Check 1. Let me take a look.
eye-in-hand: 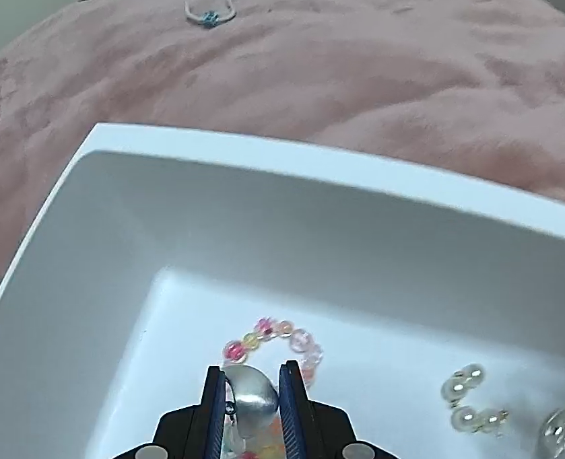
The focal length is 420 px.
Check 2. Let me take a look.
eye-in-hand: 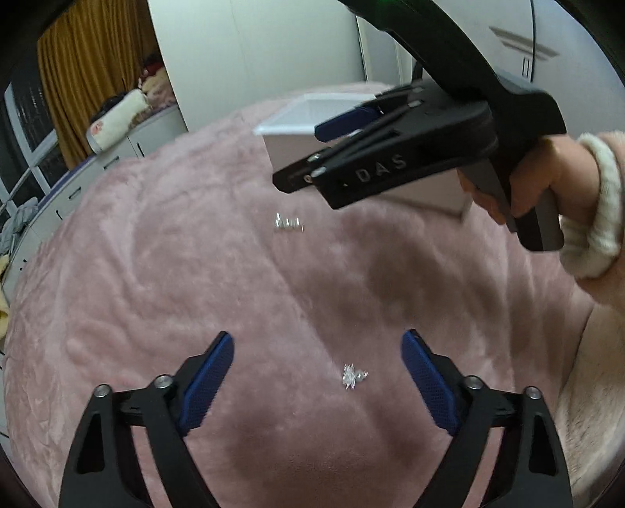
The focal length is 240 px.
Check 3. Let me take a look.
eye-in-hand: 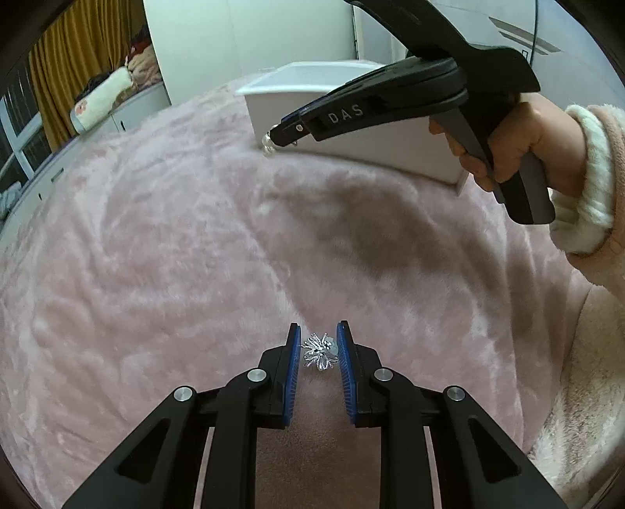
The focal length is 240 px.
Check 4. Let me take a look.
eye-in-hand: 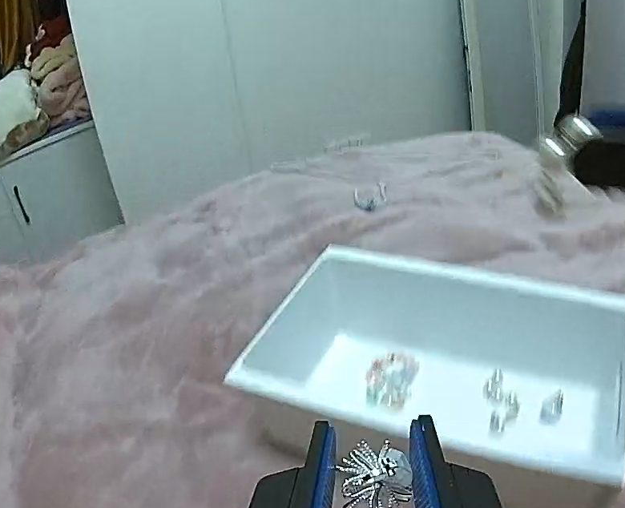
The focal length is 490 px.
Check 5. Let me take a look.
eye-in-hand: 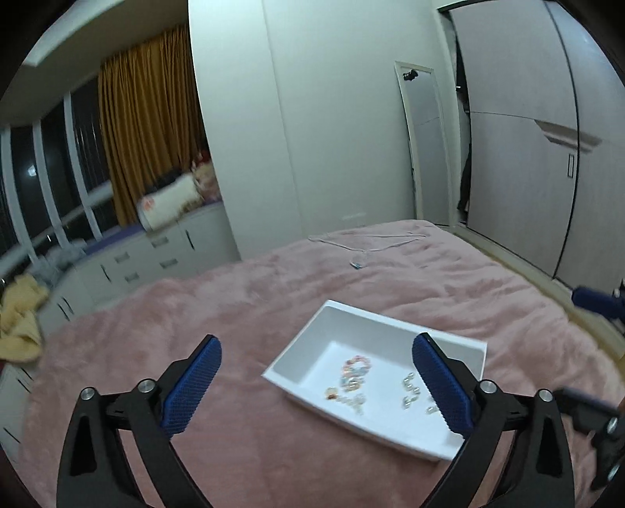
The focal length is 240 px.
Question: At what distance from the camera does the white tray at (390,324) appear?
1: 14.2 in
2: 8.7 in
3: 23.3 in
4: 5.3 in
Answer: 1

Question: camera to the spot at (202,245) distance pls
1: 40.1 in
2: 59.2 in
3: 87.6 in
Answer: 2

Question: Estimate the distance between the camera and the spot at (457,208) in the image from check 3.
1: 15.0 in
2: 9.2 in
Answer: 2

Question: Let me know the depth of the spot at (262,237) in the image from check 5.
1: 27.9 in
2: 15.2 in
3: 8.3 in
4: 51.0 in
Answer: 4

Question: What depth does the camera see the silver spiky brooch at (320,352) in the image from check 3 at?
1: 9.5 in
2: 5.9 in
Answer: 2

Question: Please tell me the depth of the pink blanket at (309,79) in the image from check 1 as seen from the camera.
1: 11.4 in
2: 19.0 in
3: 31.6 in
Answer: 1

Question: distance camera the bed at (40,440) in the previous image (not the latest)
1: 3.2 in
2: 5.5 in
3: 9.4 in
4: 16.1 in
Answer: 4

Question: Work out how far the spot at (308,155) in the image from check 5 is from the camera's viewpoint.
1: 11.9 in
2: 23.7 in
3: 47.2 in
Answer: 3

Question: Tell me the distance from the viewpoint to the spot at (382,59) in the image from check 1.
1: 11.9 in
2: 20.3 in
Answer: 1

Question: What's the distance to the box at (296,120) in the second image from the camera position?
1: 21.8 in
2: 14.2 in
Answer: 2

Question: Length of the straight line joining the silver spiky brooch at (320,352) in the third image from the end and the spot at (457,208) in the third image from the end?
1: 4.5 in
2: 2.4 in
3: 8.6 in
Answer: 3

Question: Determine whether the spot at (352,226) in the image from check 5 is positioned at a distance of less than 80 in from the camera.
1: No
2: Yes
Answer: 2

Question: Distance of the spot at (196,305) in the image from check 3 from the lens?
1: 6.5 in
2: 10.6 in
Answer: 1

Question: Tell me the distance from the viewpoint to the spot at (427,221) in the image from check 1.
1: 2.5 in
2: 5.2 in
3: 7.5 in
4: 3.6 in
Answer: 2

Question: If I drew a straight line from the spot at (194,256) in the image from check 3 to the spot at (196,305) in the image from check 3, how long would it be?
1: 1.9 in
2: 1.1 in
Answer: 1

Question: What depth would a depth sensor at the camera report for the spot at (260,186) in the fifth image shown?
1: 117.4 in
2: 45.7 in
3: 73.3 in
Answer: 2

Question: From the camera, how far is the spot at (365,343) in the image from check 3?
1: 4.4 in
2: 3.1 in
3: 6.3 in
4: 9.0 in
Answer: 3

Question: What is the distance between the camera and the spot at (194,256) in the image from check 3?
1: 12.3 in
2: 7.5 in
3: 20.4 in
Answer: 2

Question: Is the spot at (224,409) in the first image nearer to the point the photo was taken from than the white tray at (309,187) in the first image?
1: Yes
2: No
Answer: 1

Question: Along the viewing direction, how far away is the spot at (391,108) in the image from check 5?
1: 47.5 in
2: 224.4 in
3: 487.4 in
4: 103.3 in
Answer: 1

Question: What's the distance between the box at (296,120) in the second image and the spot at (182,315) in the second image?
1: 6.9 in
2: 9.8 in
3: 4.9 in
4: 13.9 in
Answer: 4

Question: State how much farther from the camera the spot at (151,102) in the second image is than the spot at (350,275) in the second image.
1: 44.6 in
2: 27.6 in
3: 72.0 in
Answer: 2

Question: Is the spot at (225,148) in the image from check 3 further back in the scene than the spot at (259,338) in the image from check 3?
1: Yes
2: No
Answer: 1

